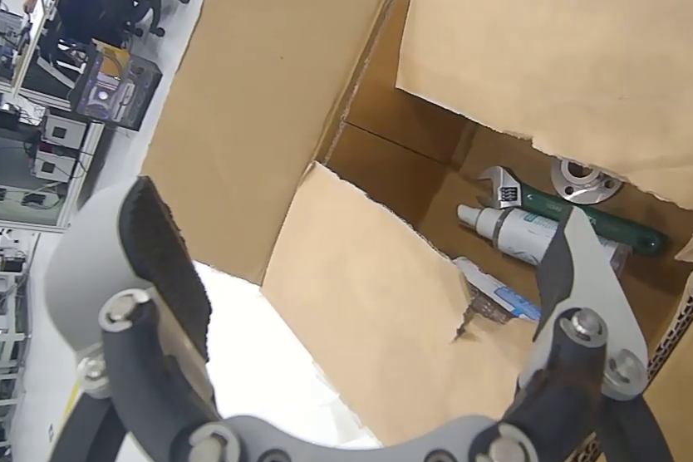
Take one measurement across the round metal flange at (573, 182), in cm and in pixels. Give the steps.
Real span: about 5.0 cm
Edges: (550, 174), (612, 196)
Apparent span = sqrt((612 - 550)^2 + (196 - 174)^2) = 66 px
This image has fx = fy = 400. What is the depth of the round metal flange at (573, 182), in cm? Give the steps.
Depth = focal length * real span / apparent span = 400 * 5.0 / 66 = 30.3 cm
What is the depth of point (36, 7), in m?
2.65
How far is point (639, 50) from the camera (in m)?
0.19
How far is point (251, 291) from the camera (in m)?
0.60
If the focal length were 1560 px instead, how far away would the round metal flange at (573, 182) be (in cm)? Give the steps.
Depth = focal length * real span / apparent span = 1560 * 5.0 / 66 = 118.2 cm
